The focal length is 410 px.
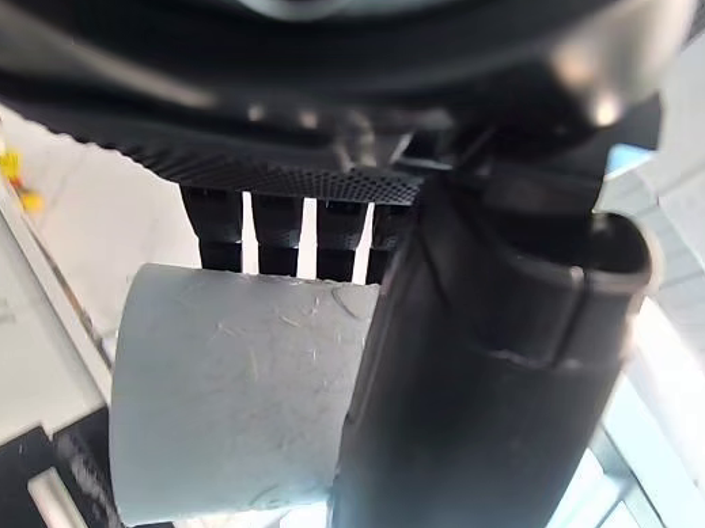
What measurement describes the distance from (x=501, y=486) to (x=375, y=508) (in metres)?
0.021

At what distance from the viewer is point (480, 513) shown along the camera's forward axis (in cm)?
6.3

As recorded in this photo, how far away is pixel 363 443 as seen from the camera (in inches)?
2.64

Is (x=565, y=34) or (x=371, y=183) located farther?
(x=371, y=183)

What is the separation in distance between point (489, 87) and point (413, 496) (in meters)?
0.060

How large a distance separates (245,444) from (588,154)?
0.317 ft

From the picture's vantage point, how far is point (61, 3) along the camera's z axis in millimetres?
45

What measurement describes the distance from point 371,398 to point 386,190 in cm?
4.0

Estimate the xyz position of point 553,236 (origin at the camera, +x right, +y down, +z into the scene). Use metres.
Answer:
(0.026, -0.003, 0.054)

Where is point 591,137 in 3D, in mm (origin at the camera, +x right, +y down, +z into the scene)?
(31, -16, 55)

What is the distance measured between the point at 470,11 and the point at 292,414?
0.301ft

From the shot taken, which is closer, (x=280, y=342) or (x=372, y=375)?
(x=372, y=375)

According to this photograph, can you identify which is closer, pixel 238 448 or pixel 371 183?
pixel 371 183

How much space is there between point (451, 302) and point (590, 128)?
0.028 m

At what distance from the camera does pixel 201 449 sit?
101 mm

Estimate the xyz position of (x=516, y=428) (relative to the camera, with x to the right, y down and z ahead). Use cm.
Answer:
(2.4, 2.4, 5.7)

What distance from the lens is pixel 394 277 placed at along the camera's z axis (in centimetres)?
6.1

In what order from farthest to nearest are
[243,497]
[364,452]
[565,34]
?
[243,497] → [364,452] → [565,34]

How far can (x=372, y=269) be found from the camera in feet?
0.434

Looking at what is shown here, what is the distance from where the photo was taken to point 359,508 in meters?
0.069

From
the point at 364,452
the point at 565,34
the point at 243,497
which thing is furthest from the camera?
the point at 243,497

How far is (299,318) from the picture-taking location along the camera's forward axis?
11.7 centimetres

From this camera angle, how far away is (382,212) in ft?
0.394
